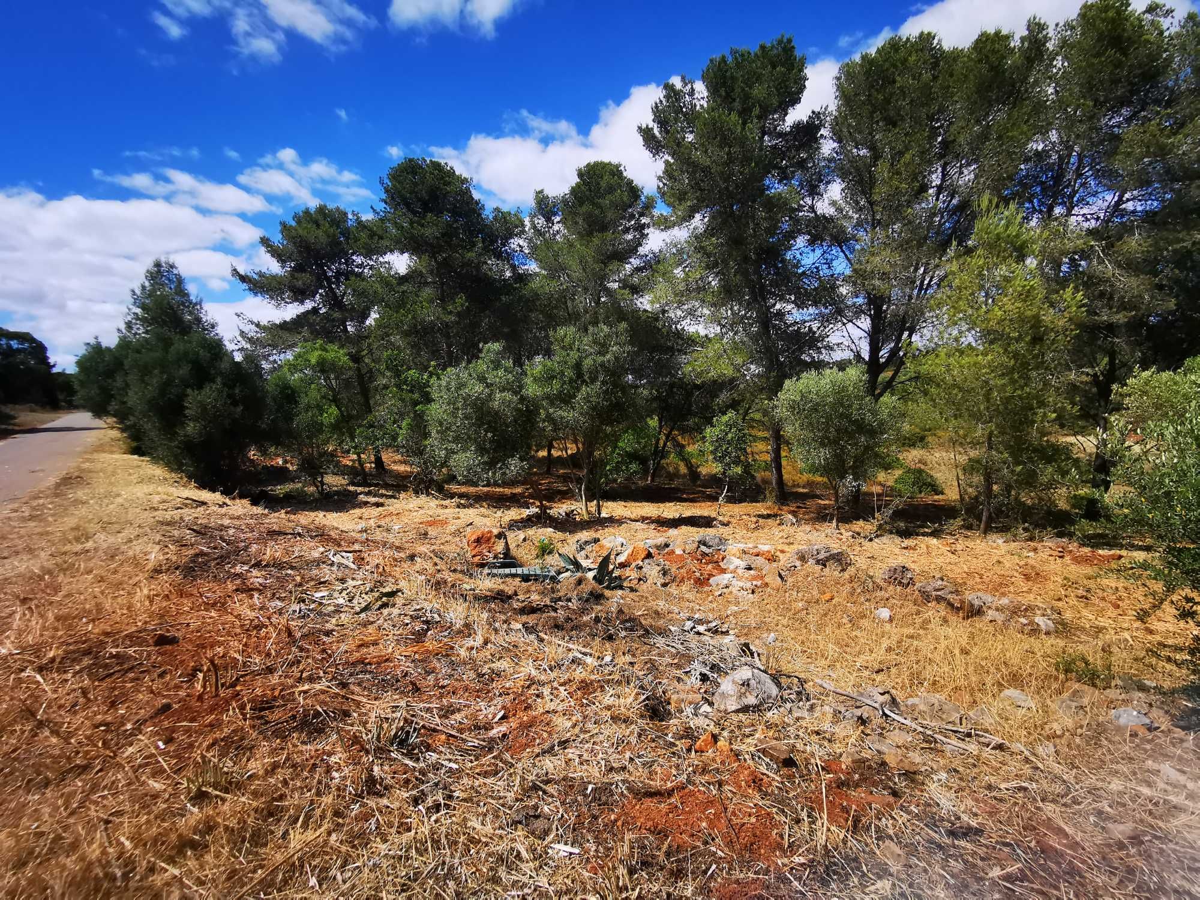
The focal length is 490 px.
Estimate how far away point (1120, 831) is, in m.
2.71
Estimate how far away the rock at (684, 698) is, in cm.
383.2
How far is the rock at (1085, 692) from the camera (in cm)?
416.4
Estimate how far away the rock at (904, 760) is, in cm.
329.3
